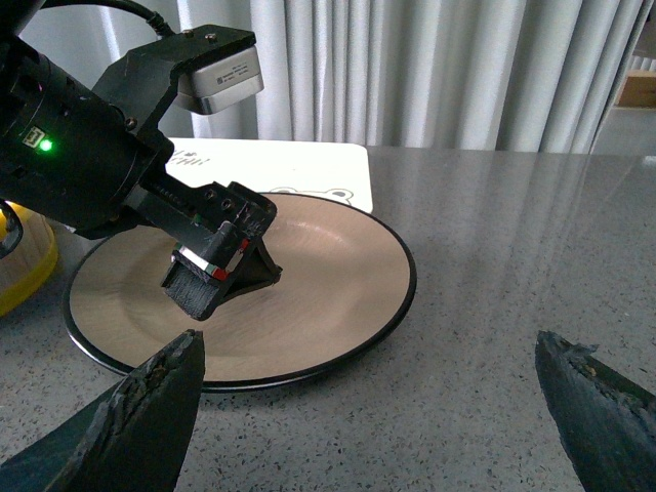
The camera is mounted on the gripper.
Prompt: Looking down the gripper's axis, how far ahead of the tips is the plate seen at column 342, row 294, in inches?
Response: Looks like 6.1 inches.

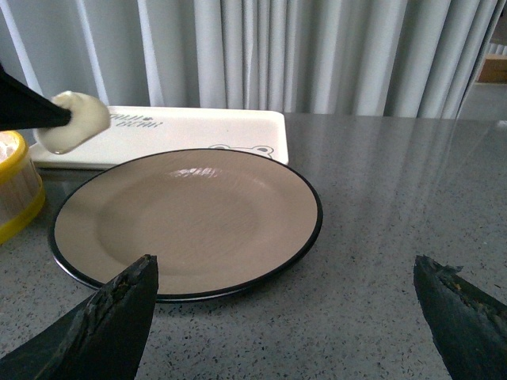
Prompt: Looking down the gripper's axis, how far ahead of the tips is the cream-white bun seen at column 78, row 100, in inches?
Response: Looks like 6.2 inches.

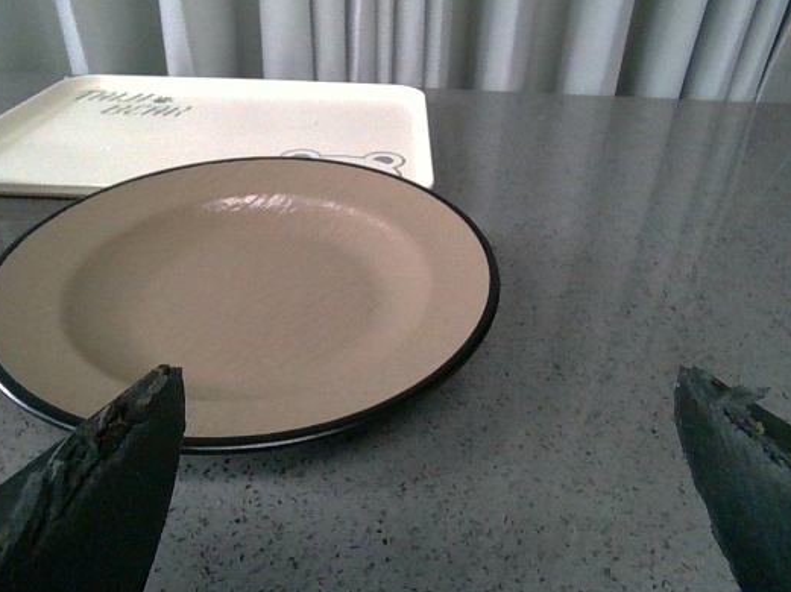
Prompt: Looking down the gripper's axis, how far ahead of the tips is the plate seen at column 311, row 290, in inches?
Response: Looks like 6.9 inches.

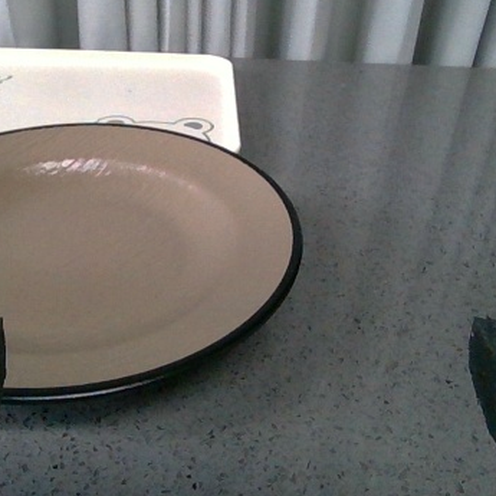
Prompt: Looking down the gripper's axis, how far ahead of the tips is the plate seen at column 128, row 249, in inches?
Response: Looks like 6.9 inches.

